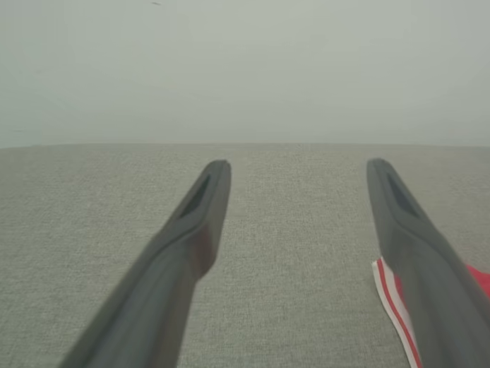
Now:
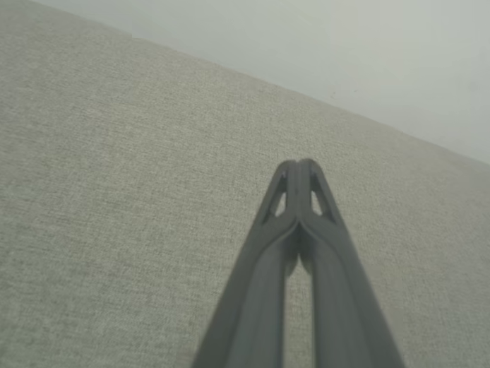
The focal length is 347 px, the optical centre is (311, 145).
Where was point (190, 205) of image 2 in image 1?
[240, 292]
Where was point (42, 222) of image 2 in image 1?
hidden
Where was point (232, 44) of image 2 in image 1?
[253, 119]
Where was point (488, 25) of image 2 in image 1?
[486, 14]
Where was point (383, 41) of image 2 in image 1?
[389, 66]
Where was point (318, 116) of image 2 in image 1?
[344, 162]
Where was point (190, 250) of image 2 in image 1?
[248, 337]
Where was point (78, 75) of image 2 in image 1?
[124, 201]
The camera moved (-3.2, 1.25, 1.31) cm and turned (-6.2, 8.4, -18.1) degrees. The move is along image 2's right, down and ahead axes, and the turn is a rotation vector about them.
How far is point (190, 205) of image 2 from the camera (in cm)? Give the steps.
In image 1: (240, 292)
Lens distortion: small
With the camera's turn undone = (240, 292) rotated by (6.2, -8.4, 18.1) degrees = (152, 219)
Shift in x = 152 - 190 = -38 px
Pixels from centre = 152 - 311 = -159 px
Depth = (focal length * move right - pixels from centre * move ahead) / shift = (347 * (-3.2) - (-159) * 1.31) / (-38) = (-1110.4 - (-208.29)) / (-38) = -902.11 / (-38) = 23.7 cm
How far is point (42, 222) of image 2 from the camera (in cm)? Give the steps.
In image 1: hidden, so can't triangulate
Depth ≈ 18.2 cm
